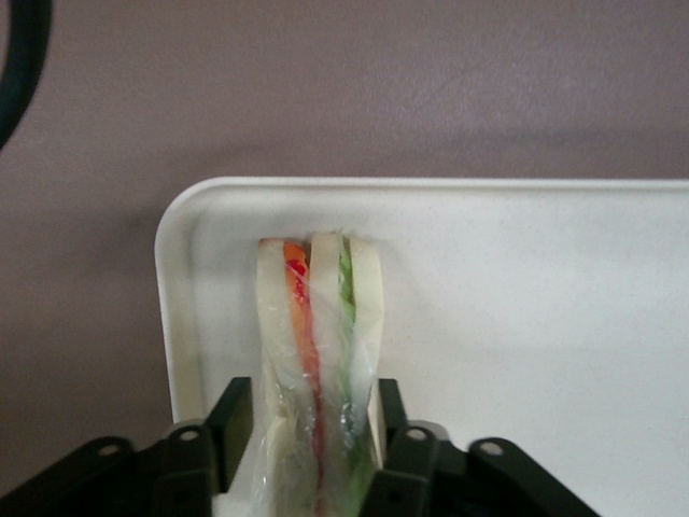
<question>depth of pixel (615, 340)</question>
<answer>19.4 cm</answer>
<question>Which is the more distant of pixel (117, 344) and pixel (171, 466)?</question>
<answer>pixel (117, 344)</answer>
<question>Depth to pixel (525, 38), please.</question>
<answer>16.9 cm</answer>
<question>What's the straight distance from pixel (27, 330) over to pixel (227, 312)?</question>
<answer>10.1 cm</answer>
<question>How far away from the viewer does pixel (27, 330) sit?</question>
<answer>20.3 cm</answer>
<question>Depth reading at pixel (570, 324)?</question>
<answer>19.3 cm</answer>
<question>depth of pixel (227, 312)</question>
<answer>19.5 cm</answer>
